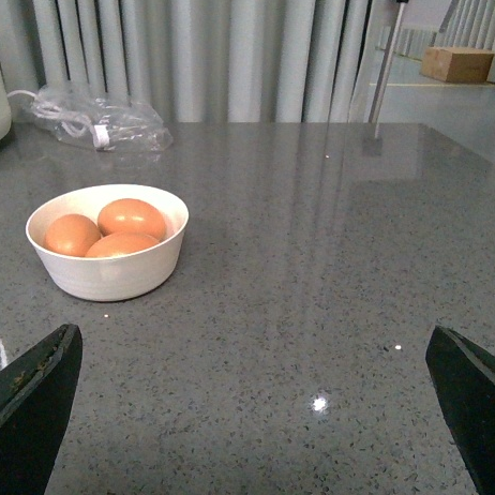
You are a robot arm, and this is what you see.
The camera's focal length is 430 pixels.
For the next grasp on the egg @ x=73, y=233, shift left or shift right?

left

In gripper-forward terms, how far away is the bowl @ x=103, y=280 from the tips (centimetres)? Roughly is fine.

16 cm

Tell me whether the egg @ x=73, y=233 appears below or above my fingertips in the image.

above

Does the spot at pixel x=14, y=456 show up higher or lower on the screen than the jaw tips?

lower

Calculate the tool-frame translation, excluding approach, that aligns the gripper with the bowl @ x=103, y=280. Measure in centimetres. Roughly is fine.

left: 8 cm; down: 10 cm

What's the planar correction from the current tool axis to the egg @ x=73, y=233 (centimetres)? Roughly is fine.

left: 11 cm; down: 8 cm

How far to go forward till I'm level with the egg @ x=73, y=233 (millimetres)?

200 mm

